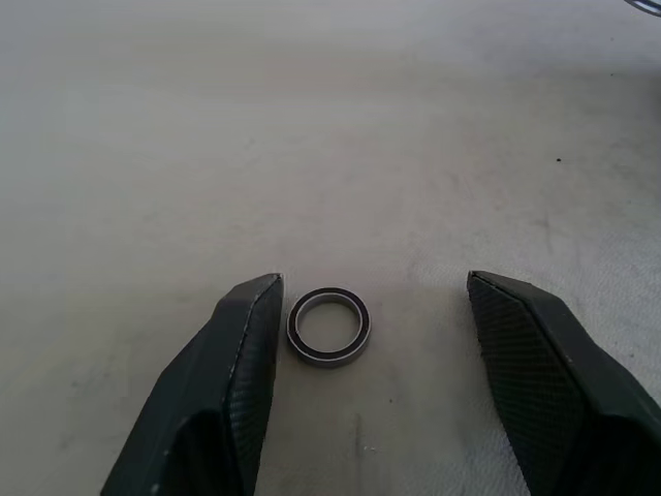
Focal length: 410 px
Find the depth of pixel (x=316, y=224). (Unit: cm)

Roughly 12.5 centimeters

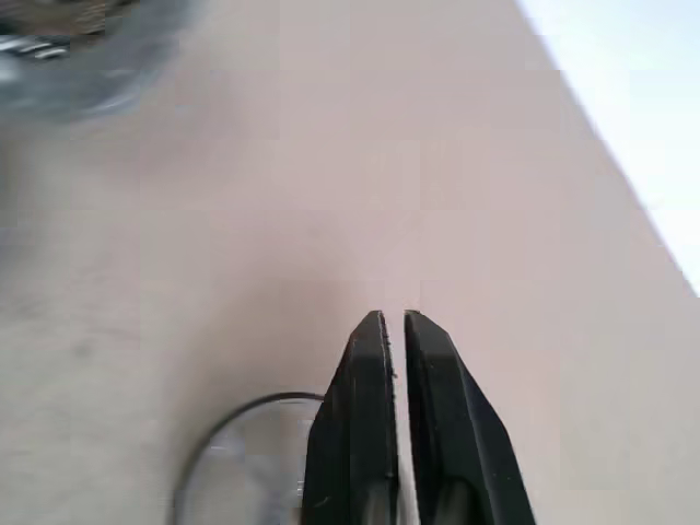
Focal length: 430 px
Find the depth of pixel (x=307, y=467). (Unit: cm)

Roughly 6.5 centimeters

